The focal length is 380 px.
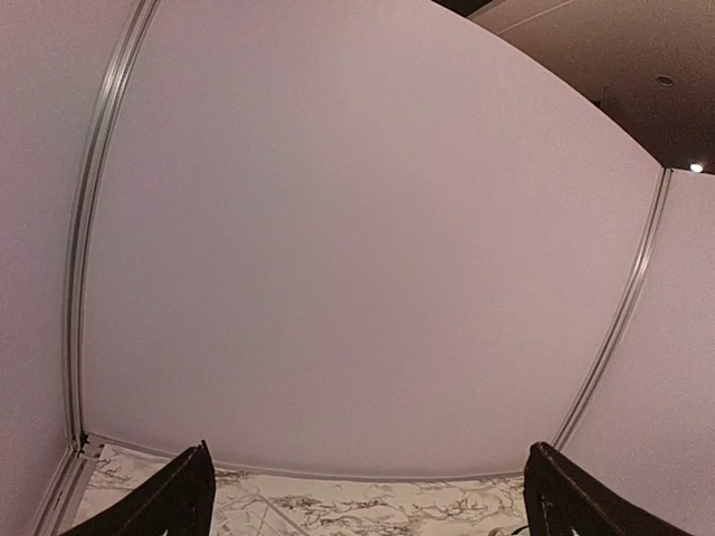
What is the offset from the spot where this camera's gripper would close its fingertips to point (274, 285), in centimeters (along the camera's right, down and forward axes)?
(-14.7, -3.7, 50.5)

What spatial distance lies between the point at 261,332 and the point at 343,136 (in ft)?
1.131

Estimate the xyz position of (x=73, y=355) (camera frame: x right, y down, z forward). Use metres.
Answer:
(-0.510, 0.140, 0.513)

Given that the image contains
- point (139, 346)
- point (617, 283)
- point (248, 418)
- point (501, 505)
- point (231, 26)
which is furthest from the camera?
point (617, 283)

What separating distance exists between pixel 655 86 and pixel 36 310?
9.477ft

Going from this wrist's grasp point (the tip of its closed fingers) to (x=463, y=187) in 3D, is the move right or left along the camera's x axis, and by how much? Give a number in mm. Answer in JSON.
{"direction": "right", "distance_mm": 172}

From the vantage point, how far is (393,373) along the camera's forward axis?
2.320 feet

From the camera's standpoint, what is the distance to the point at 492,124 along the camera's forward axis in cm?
62.0

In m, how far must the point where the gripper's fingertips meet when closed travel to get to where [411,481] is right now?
0.815

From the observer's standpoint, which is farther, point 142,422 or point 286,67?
point 142,422

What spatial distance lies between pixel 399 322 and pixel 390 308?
0.033 metres

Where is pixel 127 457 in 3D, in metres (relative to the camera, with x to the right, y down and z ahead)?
(-0.445, 0.341, 0.555)

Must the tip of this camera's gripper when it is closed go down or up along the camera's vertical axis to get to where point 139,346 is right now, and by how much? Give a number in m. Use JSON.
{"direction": "down", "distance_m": 0.069}

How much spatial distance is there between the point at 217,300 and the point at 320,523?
1.450 feet

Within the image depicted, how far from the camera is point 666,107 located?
1.795 metres

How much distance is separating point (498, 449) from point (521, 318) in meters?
0.377

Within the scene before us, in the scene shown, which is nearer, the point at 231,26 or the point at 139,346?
the point at 231,26

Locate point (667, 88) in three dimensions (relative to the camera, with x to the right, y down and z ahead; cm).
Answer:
(188.5, -116.2, 162.1)

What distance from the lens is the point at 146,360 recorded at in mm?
571

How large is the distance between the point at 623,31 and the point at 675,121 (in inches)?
37.38

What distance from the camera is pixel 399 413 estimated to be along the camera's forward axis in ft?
2.428

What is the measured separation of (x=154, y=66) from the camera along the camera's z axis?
17.69 inches

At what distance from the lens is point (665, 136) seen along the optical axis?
210.3cm

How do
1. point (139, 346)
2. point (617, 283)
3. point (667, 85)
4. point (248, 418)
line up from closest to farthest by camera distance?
1. point (139, 346)
2. point (248, 418)
3. point (617, 283)
4. point (667, 85)

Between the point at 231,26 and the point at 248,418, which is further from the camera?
the point at 248,418

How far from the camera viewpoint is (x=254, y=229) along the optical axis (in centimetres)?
56.4

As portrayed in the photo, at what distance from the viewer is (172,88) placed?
468mm
